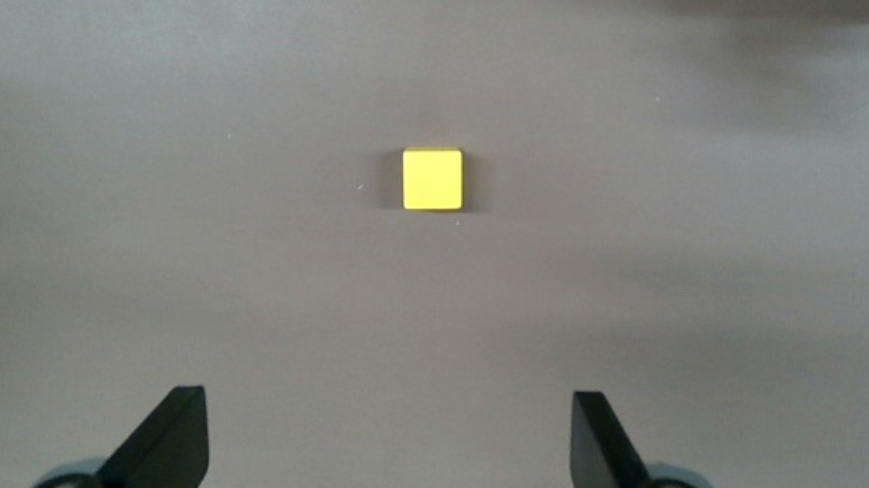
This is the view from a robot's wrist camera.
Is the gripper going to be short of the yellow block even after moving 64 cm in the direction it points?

nope

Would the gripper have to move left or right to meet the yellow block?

right

